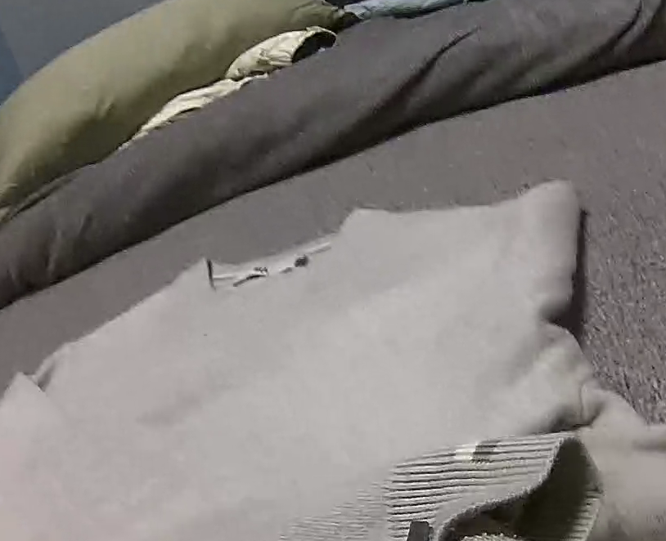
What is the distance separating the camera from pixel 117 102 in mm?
967

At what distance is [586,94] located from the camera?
22.36 inches

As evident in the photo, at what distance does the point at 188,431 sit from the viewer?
327 mm

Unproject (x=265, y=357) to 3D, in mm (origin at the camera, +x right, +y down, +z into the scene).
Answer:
(-40, 50, 357)

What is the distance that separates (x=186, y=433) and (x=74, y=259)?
23.19 inches

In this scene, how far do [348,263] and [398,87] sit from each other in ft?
1.05

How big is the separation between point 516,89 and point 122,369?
485 mm

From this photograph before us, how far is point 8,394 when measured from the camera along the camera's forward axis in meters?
0.49

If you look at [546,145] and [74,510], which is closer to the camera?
[74,510]

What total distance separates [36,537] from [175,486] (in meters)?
0.11

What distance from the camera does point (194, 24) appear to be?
1015mm

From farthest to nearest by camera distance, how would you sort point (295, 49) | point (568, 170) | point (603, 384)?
point (295, 49)
point (568, 170)
point (603, 384)

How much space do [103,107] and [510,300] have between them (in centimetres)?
88.7

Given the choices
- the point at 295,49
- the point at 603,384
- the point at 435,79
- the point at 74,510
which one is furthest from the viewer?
the point at 295,49

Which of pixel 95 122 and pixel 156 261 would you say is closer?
pixel 156 261

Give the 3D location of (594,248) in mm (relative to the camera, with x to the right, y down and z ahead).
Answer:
(147, -17, 328)

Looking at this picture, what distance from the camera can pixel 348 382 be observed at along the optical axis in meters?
0.29

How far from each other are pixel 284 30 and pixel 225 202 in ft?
1.48

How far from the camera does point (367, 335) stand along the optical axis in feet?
1.04

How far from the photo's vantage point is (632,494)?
0.482 feet

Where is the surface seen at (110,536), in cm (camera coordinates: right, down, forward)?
(-12.0, 12.8, 27.8)

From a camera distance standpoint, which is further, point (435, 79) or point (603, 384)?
point (435, 79)

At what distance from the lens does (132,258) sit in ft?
2.44
